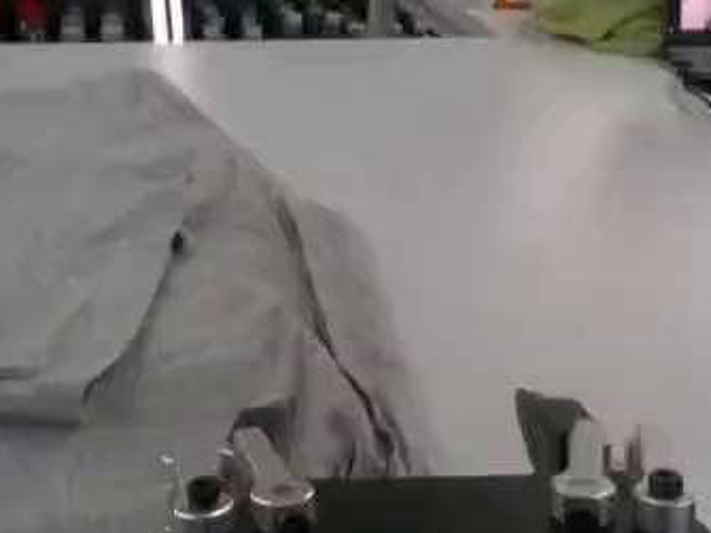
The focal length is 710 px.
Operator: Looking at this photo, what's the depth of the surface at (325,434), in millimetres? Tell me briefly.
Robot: From where the picture was taken, the surface at (325,434) is about 288 mm away.
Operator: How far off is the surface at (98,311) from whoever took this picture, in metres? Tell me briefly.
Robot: The camera sees the surface at (98,311) at a depth of 0.337 m.
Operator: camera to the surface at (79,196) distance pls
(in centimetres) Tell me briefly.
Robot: Measured from the camera, the surface at (79,196) is 42.0 cm away.
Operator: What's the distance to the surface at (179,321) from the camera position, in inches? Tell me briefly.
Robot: From where the picture was taken, the surface at (179,321) is about 13.3 in away.
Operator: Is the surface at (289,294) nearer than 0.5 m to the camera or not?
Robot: Yes
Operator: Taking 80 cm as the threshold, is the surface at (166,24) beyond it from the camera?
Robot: Yes
